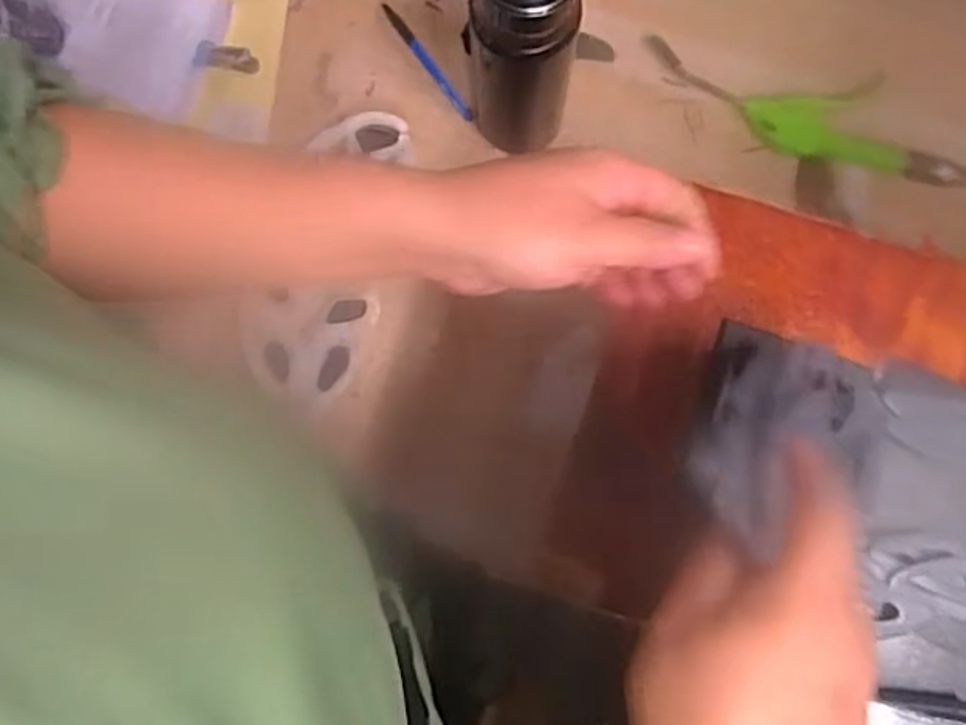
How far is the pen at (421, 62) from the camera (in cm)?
74.2
